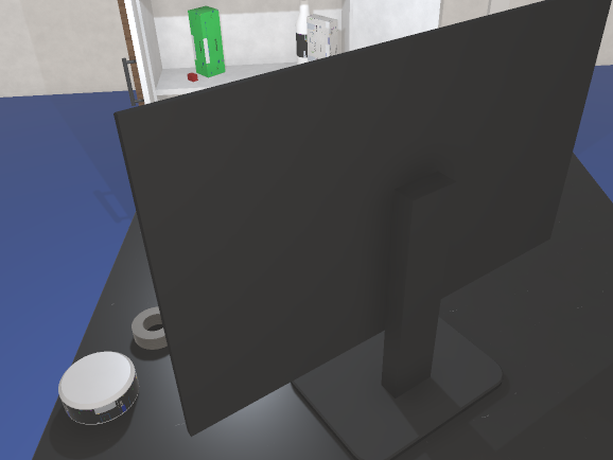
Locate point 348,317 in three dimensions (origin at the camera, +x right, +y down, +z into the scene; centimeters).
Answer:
(4.2, 8.8, 59.8)

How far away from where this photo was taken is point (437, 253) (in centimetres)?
58.7

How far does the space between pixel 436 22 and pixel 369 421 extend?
1174 mm

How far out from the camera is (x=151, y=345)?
0.763 metres

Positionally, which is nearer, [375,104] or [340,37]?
[375,104]

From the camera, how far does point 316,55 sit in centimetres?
184.2

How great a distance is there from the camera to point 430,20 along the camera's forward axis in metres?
1.534

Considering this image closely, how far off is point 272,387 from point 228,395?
5.0 centimetres

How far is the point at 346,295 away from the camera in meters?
0.578

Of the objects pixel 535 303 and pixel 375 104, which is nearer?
pixel 375 104

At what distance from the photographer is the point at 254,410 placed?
2.249ft

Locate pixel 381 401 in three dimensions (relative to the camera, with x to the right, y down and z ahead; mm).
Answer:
(86, 196, 678)

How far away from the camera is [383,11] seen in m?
1.635

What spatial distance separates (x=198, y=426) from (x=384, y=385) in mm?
239

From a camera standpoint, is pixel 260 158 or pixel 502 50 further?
pixel 502 50

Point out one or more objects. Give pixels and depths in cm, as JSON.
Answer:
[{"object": "monitor", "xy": [357, 215], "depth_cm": 53.2}, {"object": "can", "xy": [99, 388], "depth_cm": 67.5}]

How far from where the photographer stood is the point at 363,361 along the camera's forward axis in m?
0.727

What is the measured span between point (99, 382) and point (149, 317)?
0.127 metres
